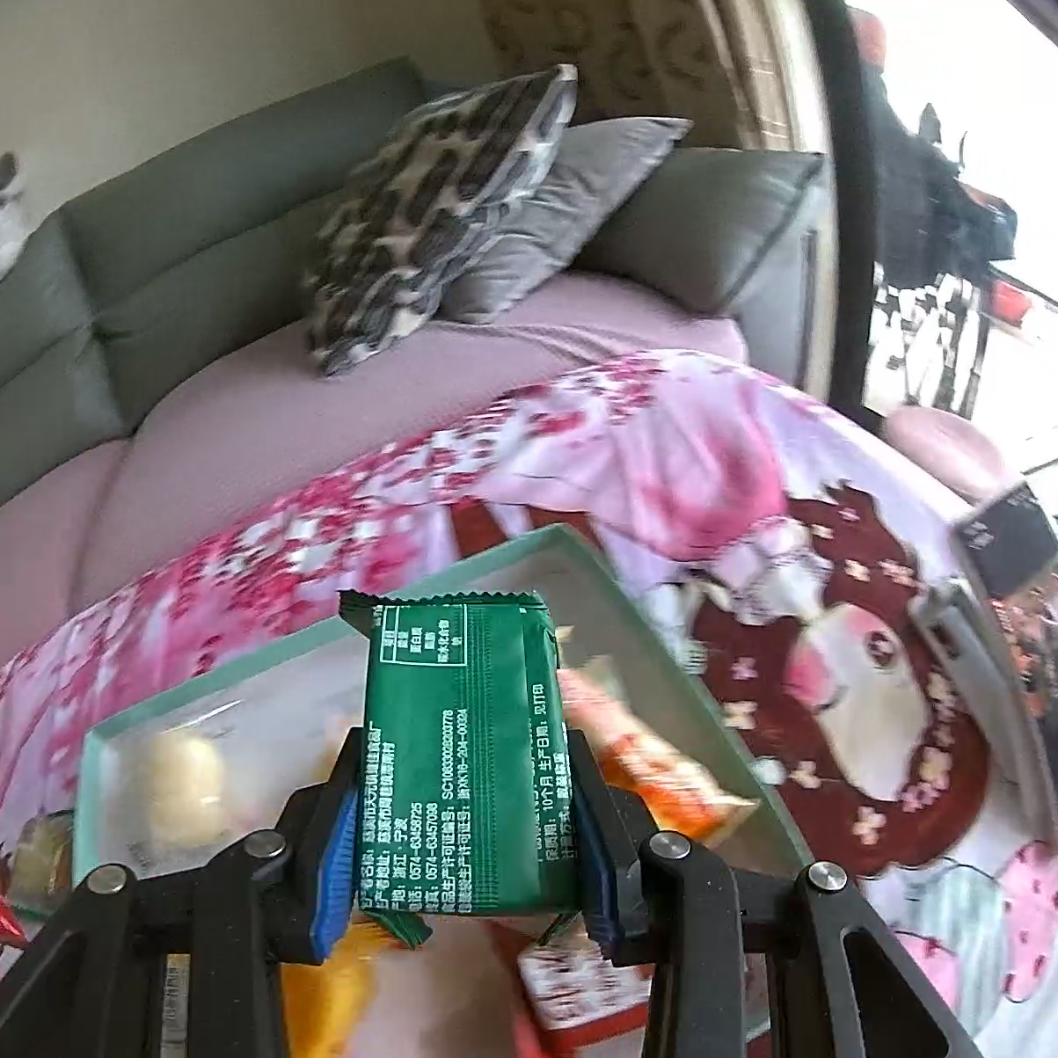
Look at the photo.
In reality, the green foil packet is 0.038 metres wide.
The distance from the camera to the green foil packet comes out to 0.095 metres.
